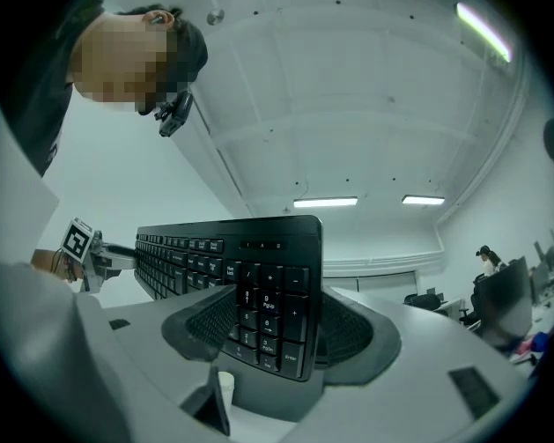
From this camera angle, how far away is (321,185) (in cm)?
276.7

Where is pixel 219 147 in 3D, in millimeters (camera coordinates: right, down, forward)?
(-1054, -1368, 2169)

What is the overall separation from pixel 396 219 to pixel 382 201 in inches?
37.78

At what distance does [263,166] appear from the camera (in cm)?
257.6

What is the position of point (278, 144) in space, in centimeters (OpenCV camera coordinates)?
(3.2, -135.0, 215.9)

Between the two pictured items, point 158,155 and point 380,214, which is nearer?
point 158,155

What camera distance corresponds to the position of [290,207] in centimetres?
335.3

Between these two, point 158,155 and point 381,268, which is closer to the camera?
point 158,155

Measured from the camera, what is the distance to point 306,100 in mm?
1520

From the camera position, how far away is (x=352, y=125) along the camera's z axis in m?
1.687

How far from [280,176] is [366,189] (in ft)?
6.334

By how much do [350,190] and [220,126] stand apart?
2.879 meters

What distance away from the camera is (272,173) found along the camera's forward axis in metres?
2.694

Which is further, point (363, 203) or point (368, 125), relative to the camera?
point (363, 203)

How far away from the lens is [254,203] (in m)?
3.230

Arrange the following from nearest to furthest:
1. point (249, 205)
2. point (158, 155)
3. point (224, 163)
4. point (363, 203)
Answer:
point (158, 155), point (224, 163), point (363, 203), point (249, 205)

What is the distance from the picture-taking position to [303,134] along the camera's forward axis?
6.424 feet

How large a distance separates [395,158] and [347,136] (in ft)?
3.636

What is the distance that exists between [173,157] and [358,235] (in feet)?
13.233

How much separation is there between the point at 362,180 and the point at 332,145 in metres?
1.066

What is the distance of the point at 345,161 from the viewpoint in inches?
88.03

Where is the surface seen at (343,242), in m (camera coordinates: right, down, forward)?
(1.698, 0.543, 3.200)

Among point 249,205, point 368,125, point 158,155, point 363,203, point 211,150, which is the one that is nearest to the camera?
point 158,155
